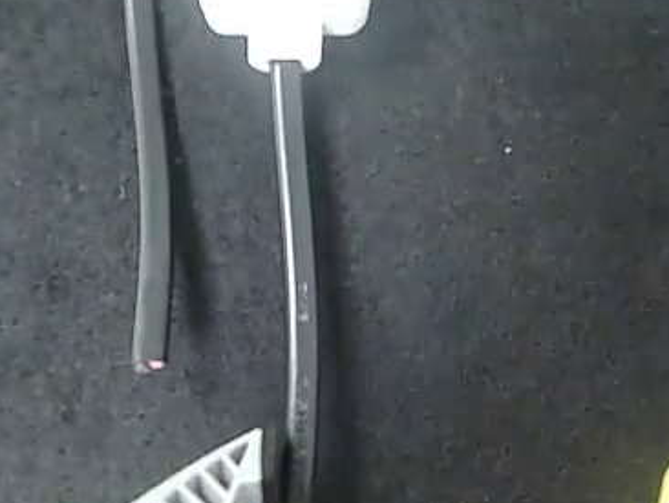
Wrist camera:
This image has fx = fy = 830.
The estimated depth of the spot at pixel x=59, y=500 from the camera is 13 centimetres.
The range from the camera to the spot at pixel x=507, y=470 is 13 centimetres.
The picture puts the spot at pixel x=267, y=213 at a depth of 13 centimetres.
